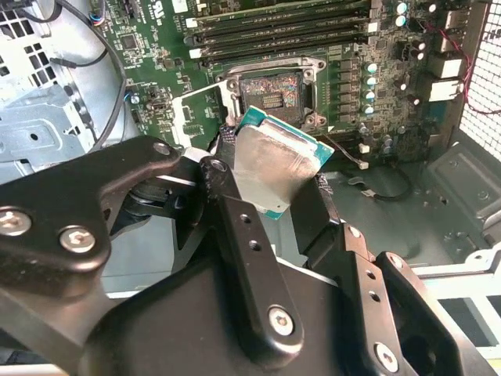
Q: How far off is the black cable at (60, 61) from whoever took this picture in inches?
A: It's about 11.4 inches away.
